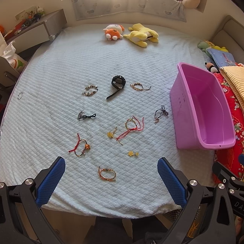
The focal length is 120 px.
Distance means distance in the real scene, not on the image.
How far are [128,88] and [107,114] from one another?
0.555 feet

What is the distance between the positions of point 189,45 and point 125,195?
1251mm

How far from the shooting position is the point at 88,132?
450 mm

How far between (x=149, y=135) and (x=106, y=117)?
193mm

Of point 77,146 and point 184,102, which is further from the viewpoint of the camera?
point 77,146

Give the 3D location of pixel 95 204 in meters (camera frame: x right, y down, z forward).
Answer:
(-0.094, 0.312, 0.346)

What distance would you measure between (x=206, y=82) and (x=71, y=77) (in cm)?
71.8

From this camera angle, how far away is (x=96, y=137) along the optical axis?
44.7 centimetres

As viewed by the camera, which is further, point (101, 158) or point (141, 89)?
point (141, 89)

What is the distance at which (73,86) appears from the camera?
0.53 m

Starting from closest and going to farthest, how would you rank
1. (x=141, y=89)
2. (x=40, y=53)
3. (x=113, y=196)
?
(x=113, y=196) → (x=141, y=89) → (x=40, y=53)

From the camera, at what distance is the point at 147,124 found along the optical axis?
0.48m

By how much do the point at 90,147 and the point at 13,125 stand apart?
1.611 ft

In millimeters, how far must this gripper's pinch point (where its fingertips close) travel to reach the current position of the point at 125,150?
315

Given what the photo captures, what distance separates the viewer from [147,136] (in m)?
0.46

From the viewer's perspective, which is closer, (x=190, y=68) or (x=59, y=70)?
(x=190, y=68)

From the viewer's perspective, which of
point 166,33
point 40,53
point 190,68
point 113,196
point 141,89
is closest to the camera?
point 113,196

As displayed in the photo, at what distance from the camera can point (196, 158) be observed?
434 millimetres

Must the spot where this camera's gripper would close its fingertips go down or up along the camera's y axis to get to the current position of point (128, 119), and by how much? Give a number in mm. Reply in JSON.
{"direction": "up", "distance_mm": 49}

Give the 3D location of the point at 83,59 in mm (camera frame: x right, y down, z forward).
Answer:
(-230, -394, 609)

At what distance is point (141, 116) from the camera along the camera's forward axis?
0.49 m

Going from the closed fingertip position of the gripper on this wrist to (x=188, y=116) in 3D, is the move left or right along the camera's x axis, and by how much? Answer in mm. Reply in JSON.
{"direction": "right", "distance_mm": 241}

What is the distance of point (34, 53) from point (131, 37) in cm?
80.8

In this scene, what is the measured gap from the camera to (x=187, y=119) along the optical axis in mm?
357

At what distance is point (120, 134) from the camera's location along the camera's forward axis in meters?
0.46

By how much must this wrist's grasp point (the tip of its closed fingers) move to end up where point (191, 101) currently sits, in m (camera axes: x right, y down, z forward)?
(0.239, -0.106, 0.193)

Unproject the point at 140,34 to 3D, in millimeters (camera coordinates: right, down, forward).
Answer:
(138, -588, 607)
